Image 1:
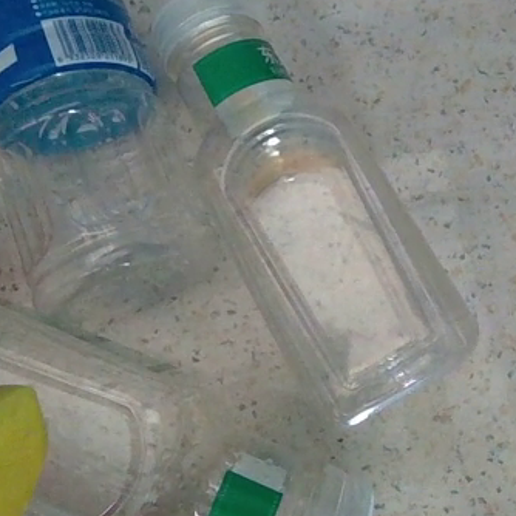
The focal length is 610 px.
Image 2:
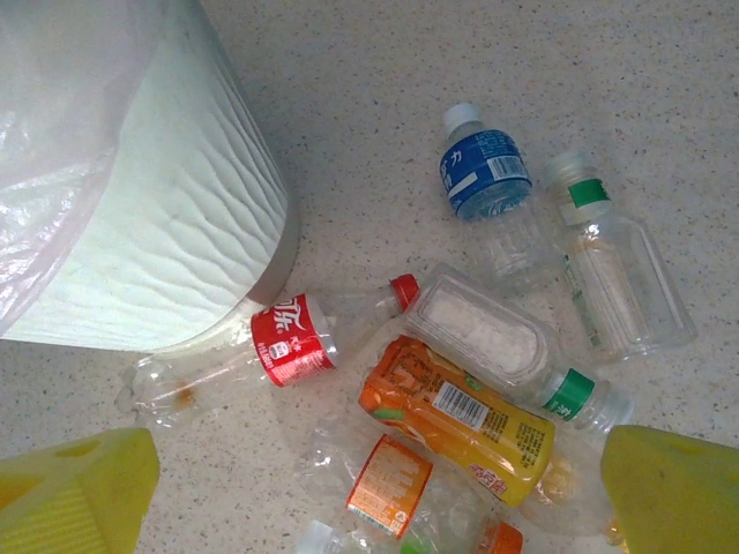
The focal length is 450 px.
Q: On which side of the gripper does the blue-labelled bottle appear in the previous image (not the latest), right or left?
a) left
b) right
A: a)
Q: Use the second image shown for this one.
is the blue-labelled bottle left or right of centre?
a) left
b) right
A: b)
